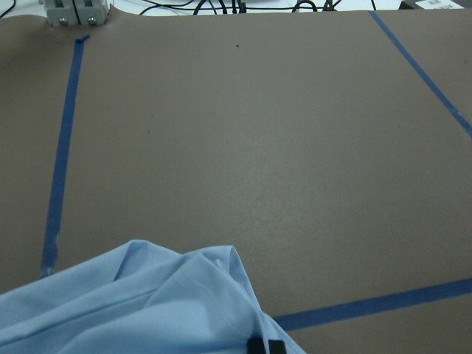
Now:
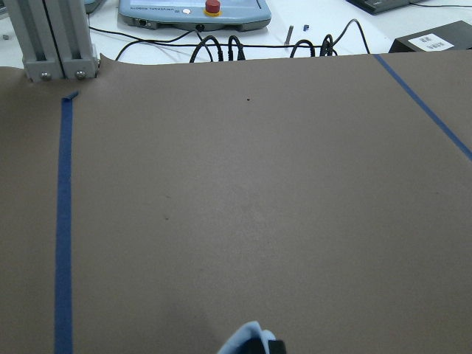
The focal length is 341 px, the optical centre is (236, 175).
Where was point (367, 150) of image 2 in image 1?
[343, 90]
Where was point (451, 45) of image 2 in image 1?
[460, 7]
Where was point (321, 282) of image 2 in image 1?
[275, 187]
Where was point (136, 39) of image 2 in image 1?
[154, 4]
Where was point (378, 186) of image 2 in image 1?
[346, 119]
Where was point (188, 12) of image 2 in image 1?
out of view
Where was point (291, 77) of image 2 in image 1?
[283, 29]
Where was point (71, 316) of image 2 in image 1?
[65, 194]
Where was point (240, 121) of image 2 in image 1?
[228, 63]
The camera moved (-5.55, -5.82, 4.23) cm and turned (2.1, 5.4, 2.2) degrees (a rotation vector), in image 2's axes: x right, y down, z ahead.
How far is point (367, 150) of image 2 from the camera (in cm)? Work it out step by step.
Same point in image 1: (343, 90)
Lens distortion: small
With the camera's turn undone = (343, 90) rotated by (-2.1, -5.4, -2.2) degrees = (305, 102)
Shift in x = 305 − 367 = -62 px
Pixels from centre = 305 − 236 = 69 px
Depth = (focal length × move right − pixels from centre × move ahead) ÷ shift = (341 × (-5.55) − 69 × 4.23) ÷ (-62) = (-1892.55 − 291.87) ÷ (-62) = -2184.42 ÷ (-62) = 35.2 cm
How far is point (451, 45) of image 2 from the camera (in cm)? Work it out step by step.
Same point in image 1: (460, 7)
Lens distortion: small
With the camera's turn undone = (460, 7) rotated by (-2.1, -5.4, -2.2) degrees = (408, 23)
Shift in x = 408 − 451 = -43 px
Pixels from centre = 408 − 236 = 172 px
Depth = (focal length × move right − pixels from centre × move ahead) ÷ shift = (341 × (-5.55) − 172 × 4.23) ÷ (-43) = (-1892.55 − 727.56) ÷ (-43) = -2620.11 ÷ (-43) = 60.9 cm
